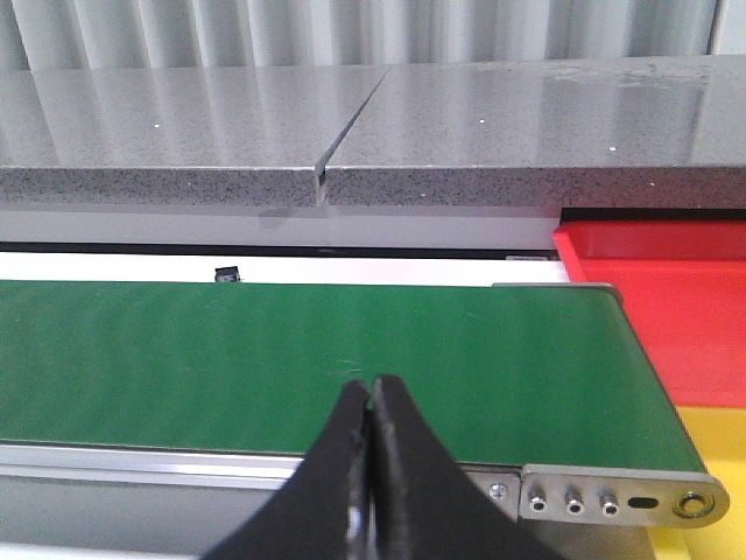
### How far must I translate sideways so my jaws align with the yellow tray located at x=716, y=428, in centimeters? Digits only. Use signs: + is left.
-19.0

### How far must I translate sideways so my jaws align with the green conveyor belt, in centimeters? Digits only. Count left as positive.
-7.5

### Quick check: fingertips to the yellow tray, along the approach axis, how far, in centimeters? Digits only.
17.5

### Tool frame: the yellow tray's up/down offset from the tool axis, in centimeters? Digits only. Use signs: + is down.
12.7

